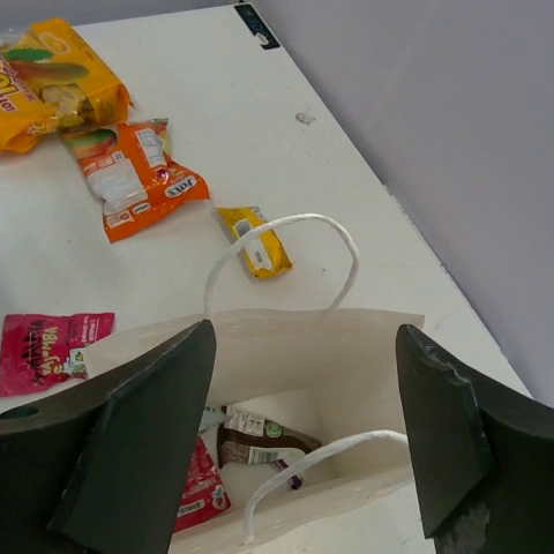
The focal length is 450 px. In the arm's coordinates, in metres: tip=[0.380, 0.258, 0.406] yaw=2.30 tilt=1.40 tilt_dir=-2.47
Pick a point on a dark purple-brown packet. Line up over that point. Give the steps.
Dark purple-brown packet: at (259, 440)
Where the gripper would land: (210, 466)
Gap right in the image ≈ 0.047 m
Gap up in the image ≈ 0.029 m
Image right, in the arm's axes = (cos(yaw), sin(yaw)) = (cos(2.30), sin(2.30)) = (-0.666, 0.746)
Image up, in the arm's axes = (-sin(yaw), cos(yaw)) = (-0.746, -0.666)
Move = gap right * image right + gap up * image up = 0.047 * (-0.666, 0.746) + 0.029 * (-0.746, -0.666) = (-0.053, 0.016) m
Goal = tip + move = (0.380, 0.258) + (-0.053, 0.016) = (0.327, 0.274) m
Length of the move = sqrt((-0.053)^2 + 0.016^2) = 0.055 m
Lined up before the move (within 0.02 m)? 0.055 >= 0.02, so no
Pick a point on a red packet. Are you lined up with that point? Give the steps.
Red packet: at (197, 491)
Where the gripper would land: (210, 466)
Gap right in the image ≈ -0.010 m
Gap up in the image ≈ -0.023 m
Image right, in the arm's axes = (cos(yaw), sin(yaw)) = (cos(2.30), sin(2.30)) = (-0.666, 0.746)
Image up, in the arm's axes = (-sin(yaw), cos(yaw)) = (-0.746, -0.666)
Move = gap right * image right + gap up * image up = -0.010 * (-0.666, 0.746) + (-0.023) * (-0.746, -0.666) = (0.024, 0.008) m
Goal = tip + move = (0.380, 0.258) + (0.024, 0.008) = (0.404, 0.266) m
Length of the move = sqrt(0.024^2 + 0.008^2) = 0.025 m
Lined up (within 0.02 m)? 0.025 >= 0.02, so no
